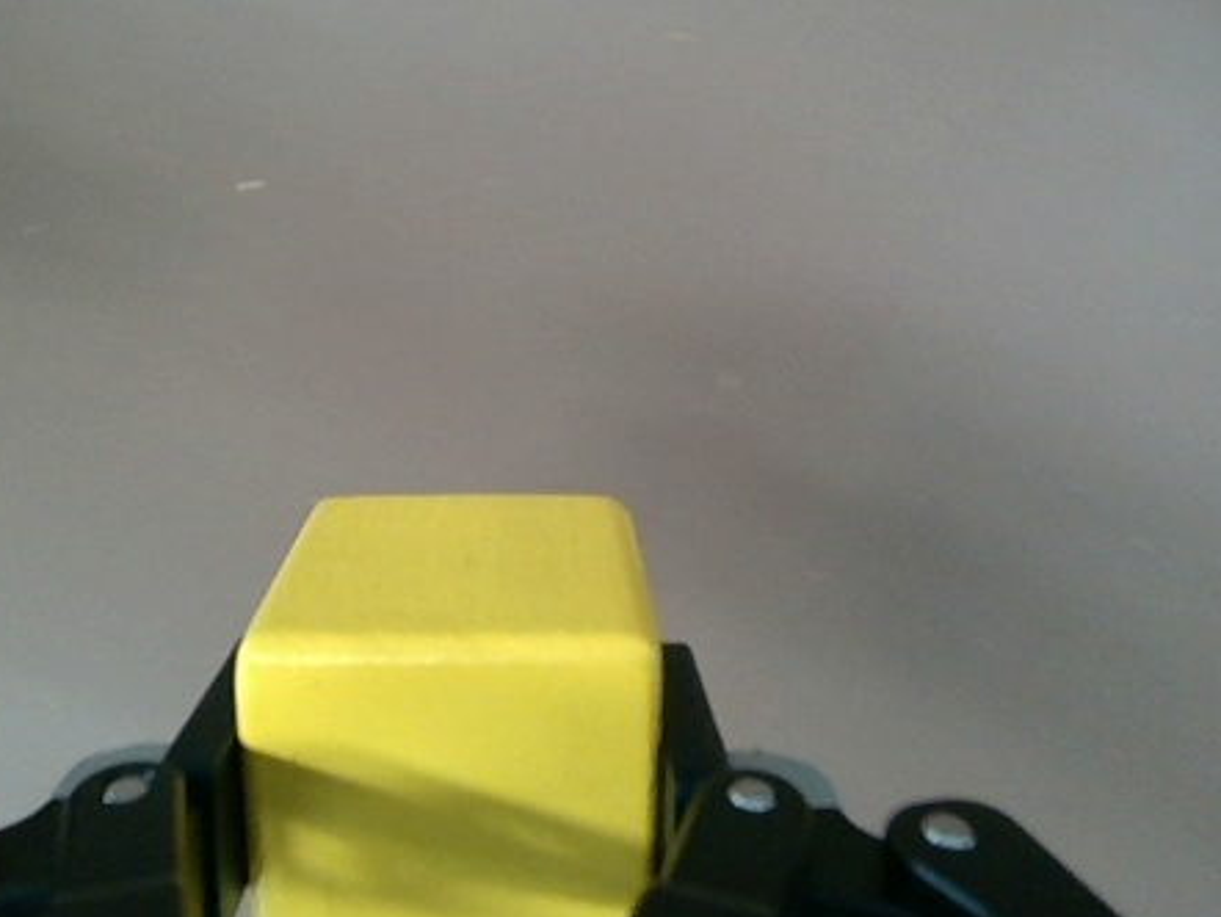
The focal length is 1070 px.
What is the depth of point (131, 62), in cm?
45.1
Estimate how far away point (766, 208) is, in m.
0.440
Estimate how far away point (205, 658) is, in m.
0.524
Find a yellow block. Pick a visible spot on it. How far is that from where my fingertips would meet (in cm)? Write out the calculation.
Where the fingertips would meet: at (472, 700), depth ≈ 16.4 cm
Yellow block: at (446, 672), depth ≈ 12.5 cm
Forward = object depth - fingertip depth = 12.5 - 16.4 = -3.9 cm
Right of the fingertips ≈ -0.1 cm
Down from the fingertips ≈ -1.7 cm
Straight-line distance = sqrt(forward^2 + right^2 + down^2) = sqrt((-3.9)^2 + (-0.1)^2 + (-1.7)^2) = 4.3 cm
